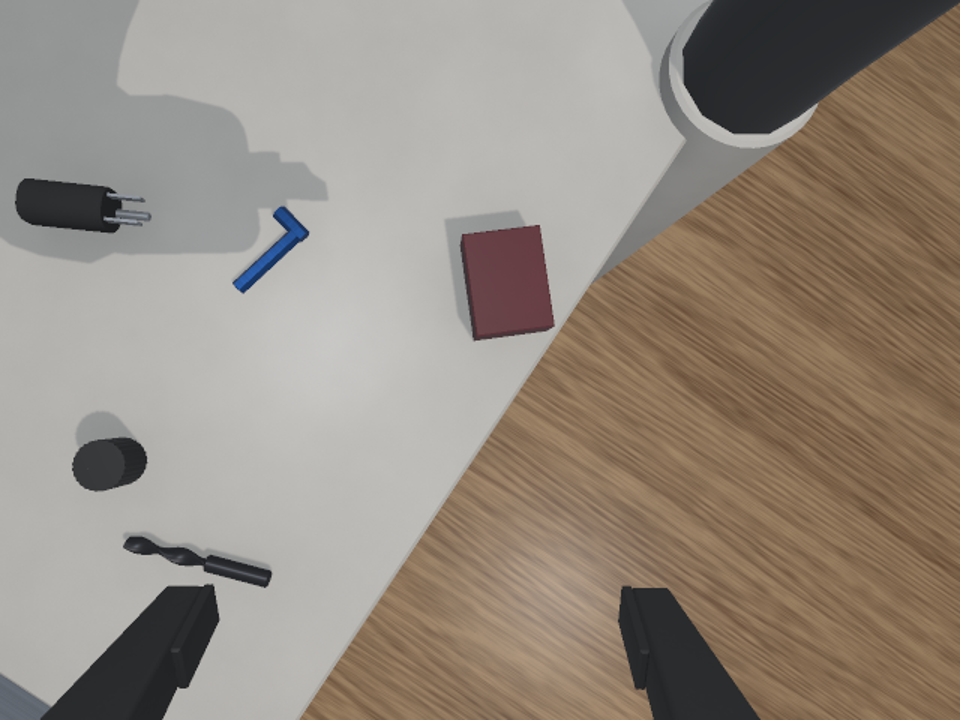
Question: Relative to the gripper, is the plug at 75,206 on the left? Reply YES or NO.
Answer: YES

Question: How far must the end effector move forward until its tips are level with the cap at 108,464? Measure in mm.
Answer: approximately 207 mm

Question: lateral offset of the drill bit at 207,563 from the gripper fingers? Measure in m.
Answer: left by 0.131 m

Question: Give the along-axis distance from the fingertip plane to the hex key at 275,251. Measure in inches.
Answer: approximately 11.0 in

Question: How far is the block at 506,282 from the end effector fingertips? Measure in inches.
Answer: approximately 10.3 in

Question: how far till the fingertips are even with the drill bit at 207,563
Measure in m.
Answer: approximately 0.203 m

